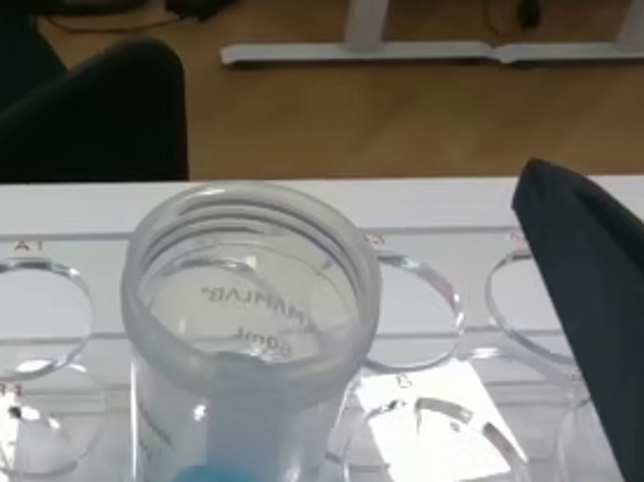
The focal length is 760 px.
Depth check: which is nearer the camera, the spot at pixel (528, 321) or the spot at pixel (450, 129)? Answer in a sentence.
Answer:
Looking at the spot at pixel (528, 321) and the spot at pixel (450, 129), the camera sits closer to the spot at pixel (528, 321).
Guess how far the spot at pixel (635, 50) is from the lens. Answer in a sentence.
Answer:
The camera sees the spot at pixel (635, 50) at a depth of 5.8 feet.
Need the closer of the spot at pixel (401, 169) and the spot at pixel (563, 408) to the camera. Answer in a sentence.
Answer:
Between the spot at pixel (401, 169) and the spot at pixel (563, 408), the one that comes first in depth is the spot at pixel (563, 408).
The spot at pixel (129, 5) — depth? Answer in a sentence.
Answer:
In this image, the depth of the spot at pixel (129, 5) is roughly 5.6 feet.
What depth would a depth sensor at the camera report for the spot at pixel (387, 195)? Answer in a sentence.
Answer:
In camera coordinates, the spot at pixel (387, 195) has a depth of 0.9 feet.
